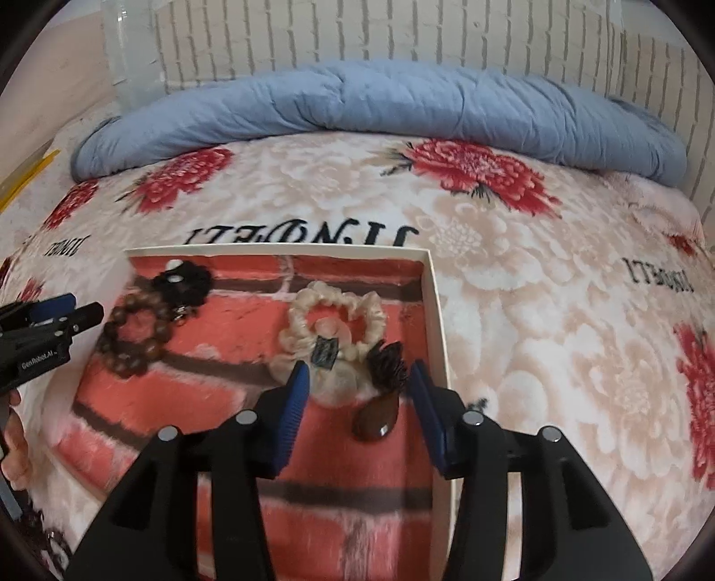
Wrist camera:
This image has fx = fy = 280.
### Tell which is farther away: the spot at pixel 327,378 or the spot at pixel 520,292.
spot at pixel 520,292

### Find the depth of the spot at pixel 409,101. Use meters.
0.434

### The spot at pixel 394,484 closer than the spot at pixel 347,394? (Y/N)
Y

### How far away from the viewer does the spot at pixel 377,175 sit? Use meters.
0.363

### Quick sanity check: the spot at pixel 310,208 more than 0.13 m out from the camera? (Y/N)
Y

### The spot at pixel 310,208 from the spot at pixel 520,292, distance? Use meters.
0.242

